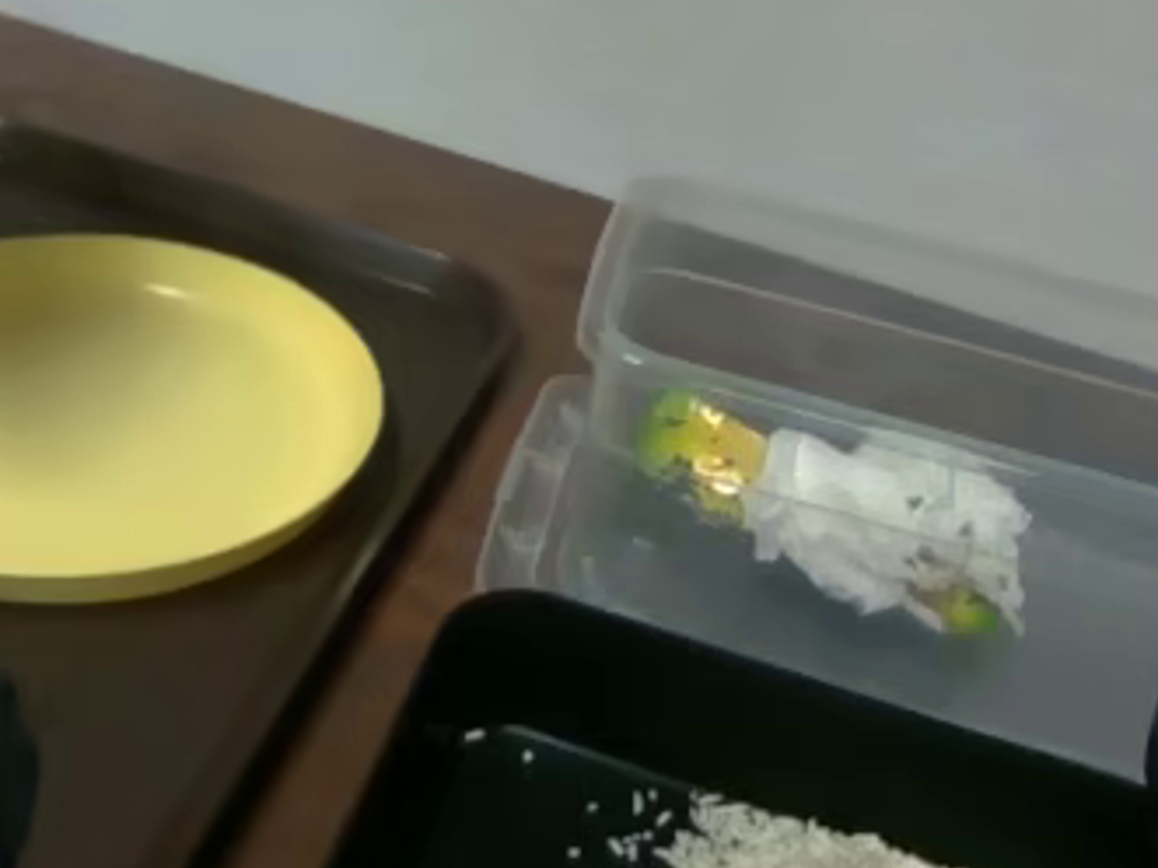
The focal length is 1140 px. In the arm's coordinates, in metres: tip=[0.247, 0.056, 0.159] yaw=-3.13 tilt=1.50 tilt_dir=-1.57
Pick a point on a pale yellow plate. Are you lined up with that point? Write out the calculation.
Pale yellow plate: pixel (68, 414)
Where the gripper would land if lowered vertically: below the image
Error right in the image ≈ -0.139 m
Error up in the image ≈ 0.248 m
Image right, in the arm's axes = (cos(yaw), sin(yaw)) = (cos(-3.13), sin(-3.13)) = (-1.000, -0.012)
Image up, in the arm's axes = (-sin(yaw), cos(yaw)) = (0.012, -1.000)
Move = error right · image right + error up · image up = -0.139 · (-1.000, -0.012) + 0.248 · (0.012, -1.000) = (0.142, -0.246) m
Goal = tip + move = (0.247, 0.056) + (0.142, -0.246) = (0.389, -0.190) m
Length of the move = √(0.142² + (-0.246)²) = 0.284 m
Lined up (within 0.02 m)? 0.284 ≥ 0.02, so no
